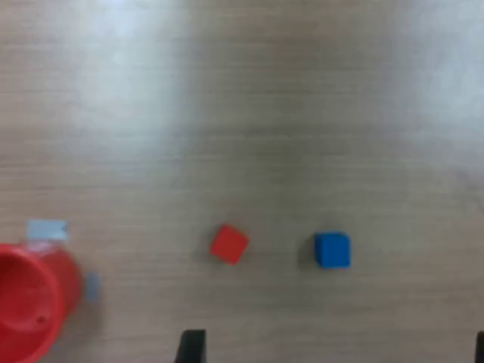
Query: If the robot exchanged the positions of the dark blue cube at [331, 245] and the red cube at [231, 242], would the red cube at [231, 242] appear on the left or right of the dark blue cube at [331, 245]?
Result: right
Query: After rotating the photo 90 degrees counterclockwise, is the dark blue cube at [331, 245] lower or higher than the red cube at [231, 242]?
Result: higher
